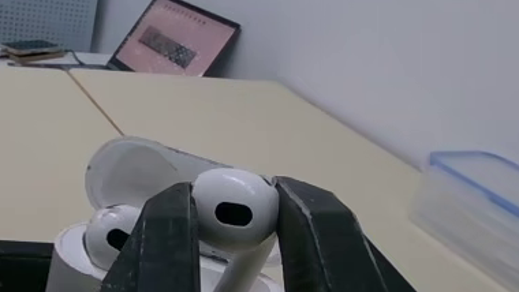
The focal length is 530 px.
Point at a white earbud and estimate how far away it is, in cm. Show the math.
Position in the image: (236, 202)
Edge pixels: (209, 243), (274, 232)
Apparent size = √((274 - 209)² + (243 - 232)²) = 66 px
Actual size ≈ 1.2 cm
Distance from the camera = focal length · actual size / apparent size = 530 · 1.2 / 66 = 9.6 cm
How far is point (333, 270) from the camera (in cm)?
6.9
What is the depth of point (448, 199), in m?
0.565
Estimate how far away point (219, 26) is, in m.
1.107
